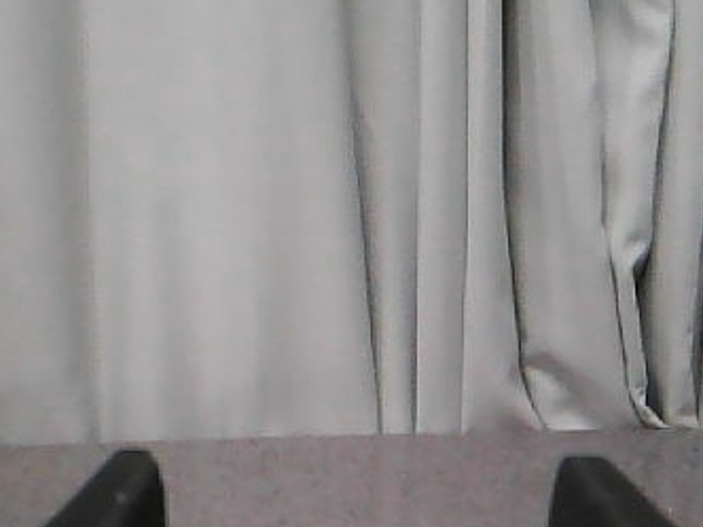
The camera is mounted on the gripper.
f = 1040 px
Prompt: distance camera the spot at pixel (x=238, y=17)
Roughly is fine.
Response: Roughly 67 cm from the viewpoint.

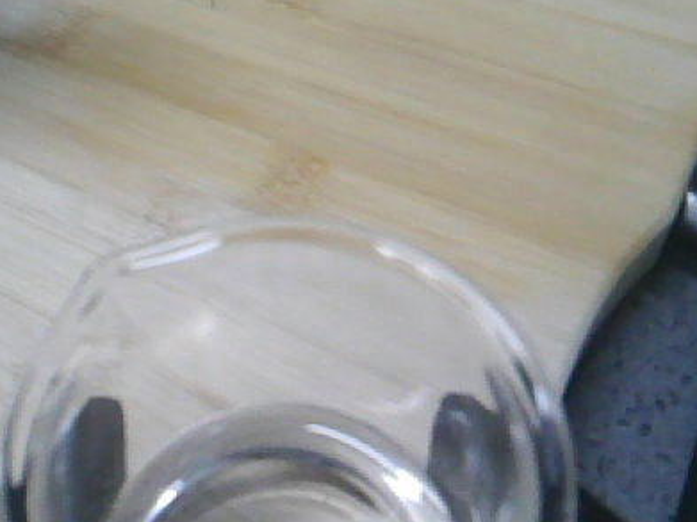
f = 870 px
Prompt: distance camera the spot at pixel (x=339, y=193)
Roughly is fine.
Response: Roughly 18 cm from the viewpoint.

